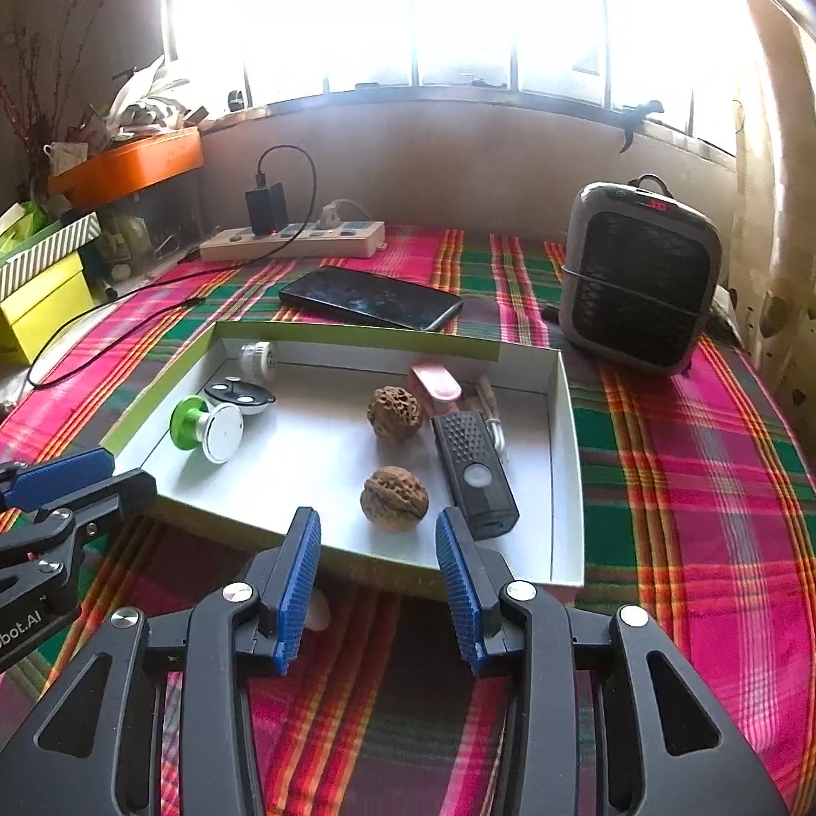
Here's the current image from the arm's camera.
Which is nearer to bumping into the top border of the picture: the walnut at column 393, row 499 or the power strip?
the power strip
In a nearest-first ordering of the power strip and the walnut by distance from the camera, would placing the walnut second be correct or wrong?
wrong
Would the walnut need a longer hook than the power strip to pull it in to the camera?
no
